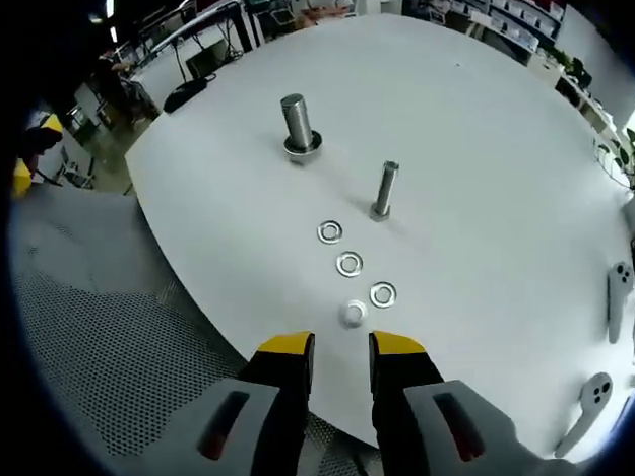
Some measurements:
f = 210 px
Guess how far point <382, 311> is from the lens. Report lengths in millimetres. approximately 140 millimeters
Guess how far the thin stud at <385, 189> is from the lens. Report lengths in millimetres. approximately 132 millimeters
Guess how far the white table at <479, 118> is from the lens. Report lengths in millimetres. approximately 203 millimeters
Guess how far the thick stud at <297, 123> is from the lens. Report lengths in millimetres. approximately 159 millimeters
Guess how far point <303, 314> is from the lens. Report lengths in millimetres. approximately 148 millimeters
